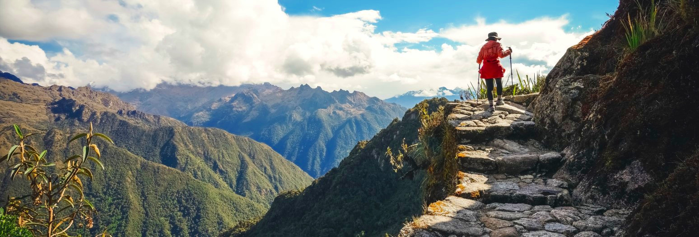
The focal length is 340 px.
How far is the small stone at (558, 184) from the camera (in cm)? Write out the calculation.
Edge pixels: (546, 181), (567, 184)
Physical size ≈ 35.8 cm
Size in the image = √((567 − 546)² + (184 − 181)²) = 21 px
Distance = focal length × physical size / size in the image = 340 × 35.8 / 21 = 579.6 cm
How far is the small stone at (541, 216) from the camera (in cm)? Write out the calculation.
Edge pixels: (531, 217), (554, 217)
Physical size ≈ 31.4 cm
Size in the image = 554 − 531 = 23 px
Distance = focal length × physical size / size in the image = 340 × 31.4 / 23 = 464.2 cm
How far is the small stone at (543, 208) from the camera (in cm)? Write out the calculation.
Edge pixels: (531, 209), (553, 208)
Physical size ≈ 31.7 cm
Size in the image = √((553 − 531)² + (209 − 208)²) = 22 px
Distance = focal length × physical size / size in the image = 340 × 31.7 / 22 = 489.9 cm
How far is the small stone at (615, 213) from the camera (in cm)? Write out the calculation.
Edge pixels: (603, 213), (629, 214)
Physical size ≈ 34.8 cm
Size in the image = √((629 − 603)² + (214 − 213)²) = 26 px
Distance = focal length × physical size / size in the image = 340 × 34.8 / 26 = 455.1 cm
